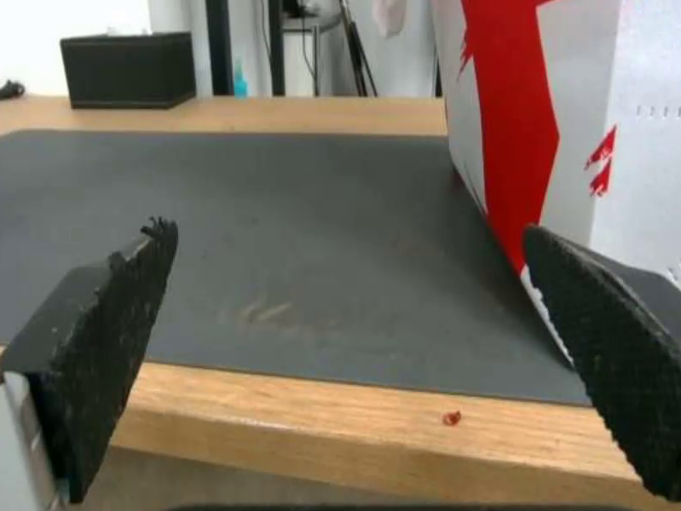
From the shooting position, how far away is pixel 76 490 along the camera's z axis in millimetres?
76

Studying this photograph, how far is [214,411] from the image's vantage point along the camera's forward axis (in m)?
0.209

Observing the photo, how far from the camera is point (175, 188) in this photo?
16.40 inches

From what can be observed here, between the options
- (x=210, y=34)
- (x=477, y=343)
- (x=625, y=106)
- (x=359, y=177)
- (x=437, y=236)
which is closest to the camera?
(x=625, y=106)

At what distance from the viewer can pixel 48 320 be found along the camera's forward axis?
0.255 ft

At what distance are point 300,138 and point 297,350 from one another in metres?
0.365

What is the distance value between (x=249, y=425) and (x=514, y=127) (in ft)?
0.600

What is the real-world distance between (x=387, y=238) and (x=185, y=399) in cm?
18.3

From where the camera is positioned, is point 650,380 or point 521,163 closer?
point 650,380

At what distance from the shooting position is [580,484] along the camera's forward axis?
0.194 m

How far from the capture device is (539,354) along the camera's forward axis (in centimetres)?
24.1

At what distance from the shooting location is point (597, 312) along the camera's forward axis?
96mm

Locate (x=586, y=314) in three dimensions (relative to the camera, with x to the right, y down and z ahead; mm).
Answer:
(57, 10, 100)

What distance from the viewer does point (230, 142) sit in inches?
21.37

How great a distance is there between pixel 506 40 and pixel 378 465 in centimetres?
17.7

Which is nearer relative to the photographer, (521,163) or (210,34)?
(521,163)

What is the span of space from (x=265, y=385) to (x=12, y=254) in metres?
0.246

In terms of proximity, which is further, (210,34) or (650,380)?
(210,34)

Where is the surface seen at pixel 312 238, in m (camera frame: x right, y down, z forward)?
(-0.023, -0.010, 0.334)

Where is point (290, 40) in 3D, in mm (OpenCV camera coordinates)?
(-222, -706, 1775)

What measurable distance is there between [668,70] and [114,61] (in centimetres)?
78.8

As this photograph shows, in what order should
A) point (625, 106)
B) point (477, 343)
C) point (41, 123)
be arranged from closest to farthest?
point (625, 106), point (477, 343), point (41, 123)

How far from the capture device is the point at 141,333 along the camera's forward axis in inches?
3.93
